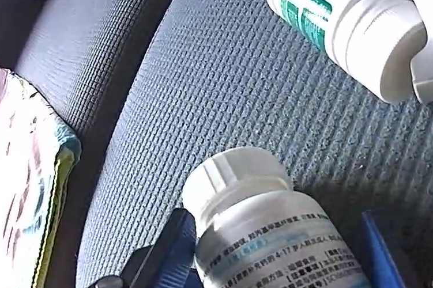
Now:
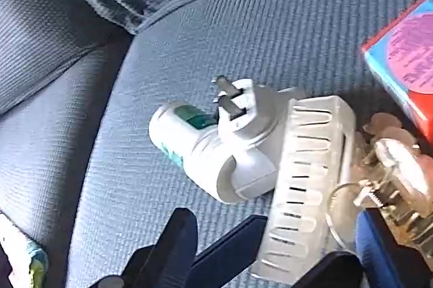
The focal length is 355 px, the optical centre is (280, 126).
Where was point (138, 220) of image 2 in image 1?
[215, 110]
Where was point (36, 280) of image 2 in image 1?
[62, 172]
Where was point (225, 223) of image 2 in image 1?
[362, 132]
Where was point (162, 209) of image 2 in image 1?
[257, 98]
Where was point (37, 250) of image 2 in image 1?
[69, 136]
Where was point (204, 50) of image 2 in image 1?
out of view
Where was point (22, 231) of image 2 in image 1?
[57, 113]
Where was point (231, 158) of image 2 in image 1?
[419, 27]
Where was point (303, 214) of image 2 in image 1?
out of view
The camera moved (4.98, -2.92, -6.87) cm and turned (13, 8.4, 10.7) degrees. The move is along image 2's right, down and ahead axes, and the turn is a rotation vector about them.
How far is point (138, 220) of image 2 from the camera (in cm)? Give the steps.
In image 1: (215, 110)
Lens distortion: too large to triangulate
Estimated depth ≈ 26.1 cm
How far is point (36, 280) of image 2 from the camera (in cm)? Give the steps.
In image 1: (62, 172)
Lens distortion: too large to triangulate
Estimated depth ≈ 30.5 cm
